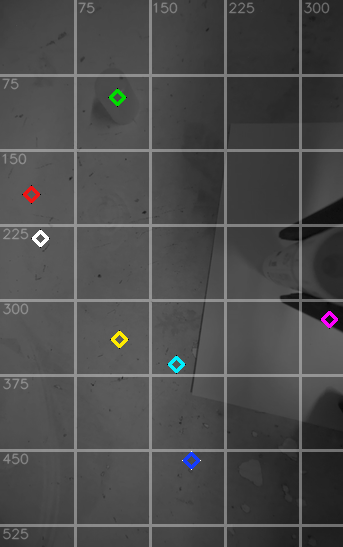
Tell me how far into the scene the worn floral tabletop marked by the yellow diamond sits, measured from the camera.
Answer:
It's 174 millimetres away.
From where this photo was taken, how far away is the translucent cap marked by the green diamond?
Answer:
I'd estimate 147 millimetres.
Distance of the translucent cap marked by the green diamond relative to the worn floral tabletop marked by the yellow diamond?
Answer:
Roughly 197 millimetres in a straight line.
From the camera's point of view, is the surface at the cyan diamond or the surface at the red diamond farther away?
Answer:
The surface at the red diamond sits farther back.
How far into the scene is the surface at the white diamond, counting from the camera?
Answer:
189 millimetres or so.
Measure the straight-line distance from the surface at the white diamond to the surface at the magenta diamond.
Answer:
~219 millimetres
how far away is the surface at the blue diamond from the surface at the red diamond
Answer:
279 millimetres
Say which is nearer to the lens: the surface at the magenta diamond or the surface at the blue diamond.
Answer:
The surface at the magenta diamond is the nearer one.
